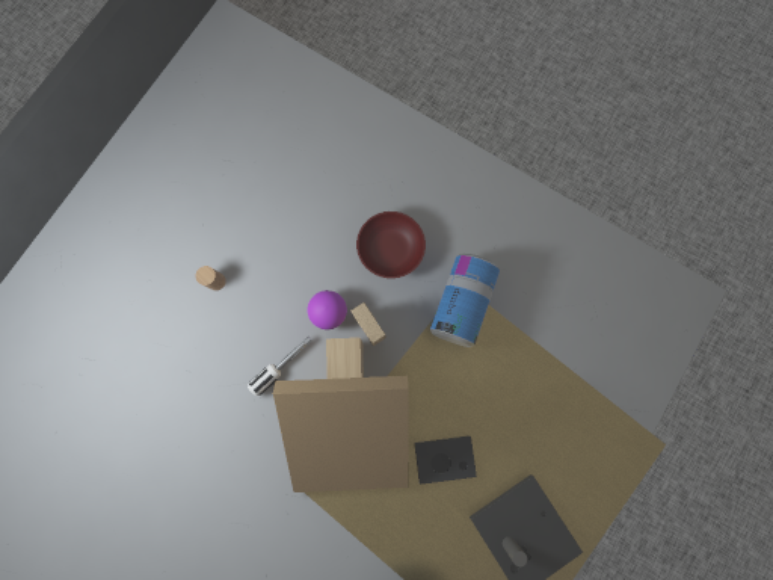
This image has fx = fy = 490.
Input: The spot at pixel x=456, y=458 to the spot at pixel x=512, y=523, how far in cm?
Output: 11.4
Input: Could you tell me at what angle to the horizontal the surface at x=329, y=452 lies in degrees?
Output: 43
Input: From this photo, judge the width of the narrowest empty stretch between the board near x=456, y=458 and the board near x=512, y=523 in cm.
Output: 4.1
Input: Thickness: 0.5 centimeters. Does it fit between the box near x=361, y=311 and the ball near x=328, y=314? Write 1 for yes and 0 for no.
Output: 1
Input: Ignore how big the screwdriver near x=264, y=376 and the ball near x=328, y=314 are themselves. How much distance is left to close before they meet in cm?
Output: 2.0
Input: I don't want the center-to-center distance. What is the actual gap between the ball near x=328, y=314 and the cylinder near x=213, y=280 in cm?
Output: 13.4
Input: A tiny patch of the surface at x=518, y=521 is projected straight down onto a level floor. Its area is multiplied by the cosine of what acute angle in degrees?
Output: 0
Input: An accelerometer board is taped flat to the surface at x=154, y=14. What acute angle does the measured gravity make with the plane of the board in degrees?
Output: 0
